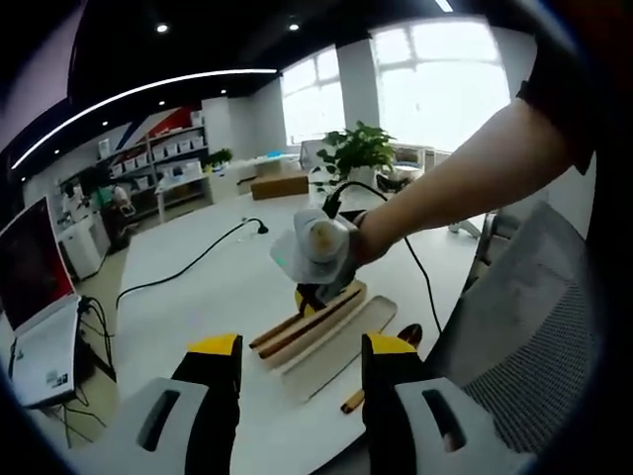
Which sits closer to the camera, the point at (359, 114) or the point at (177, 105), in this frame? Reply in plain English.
The point at (359, 114) and the point at (177, 105) differ in depth, and the closer of them is the point at (359, 114).

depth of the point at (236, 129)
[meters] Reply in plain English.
The point at (236, 129) appears at a camera distance of 5.28 metres.

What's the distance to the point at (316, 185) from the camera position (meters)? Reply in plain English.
From the lens, the point at (316, 185) is about 1.08 metres away.

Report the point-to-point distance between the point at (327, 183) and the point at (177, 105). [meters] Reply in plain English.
Going straight from the point at (327, 183) to the point at (177, 105) covers 5.96 metres.

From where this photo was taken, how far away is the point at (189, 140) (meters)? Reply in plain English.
The distance between the lens and the point at (189, 140) is 4.44 metres.

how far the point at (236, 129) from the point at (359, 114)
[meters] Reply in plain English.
Going straight from the point at (236, 129) to the point at (359, 114) covers 3.96 metres.

